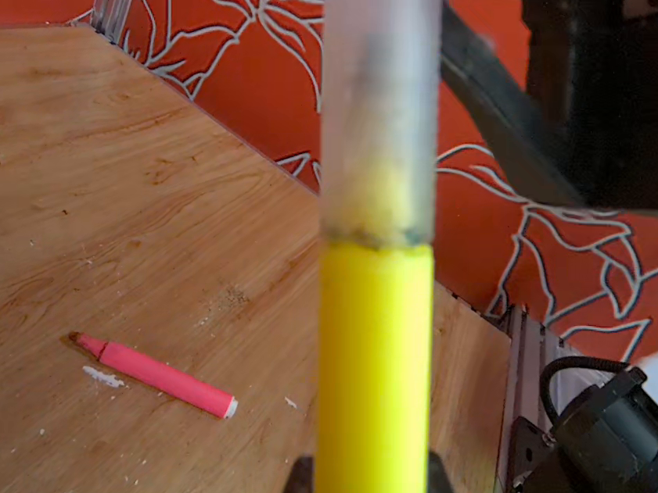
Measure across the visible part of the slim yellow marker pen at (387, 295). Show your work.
Actual size ≈ 1.3 cm
Opposite edges: (321, 294), (432, 296)
Size in pixels = √((432 - 321)² + (296 - 294)²) = 111 px
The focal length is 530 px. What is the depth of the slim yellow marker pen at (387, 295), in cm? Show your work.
Depth = focal length · actual size / size in pixels = 530 · 1.3 / 111 = 6.2 cm
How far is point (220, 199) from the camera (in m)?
0.584
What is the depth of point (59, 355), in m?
0.354
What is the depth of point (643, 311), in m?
0.683
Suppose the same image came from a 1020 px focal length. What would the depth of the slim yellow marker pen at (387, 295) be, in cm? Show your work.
Depth = focal length · actual size / size in pixels = 1020 · 1.3 / 111 = 11.9 cm
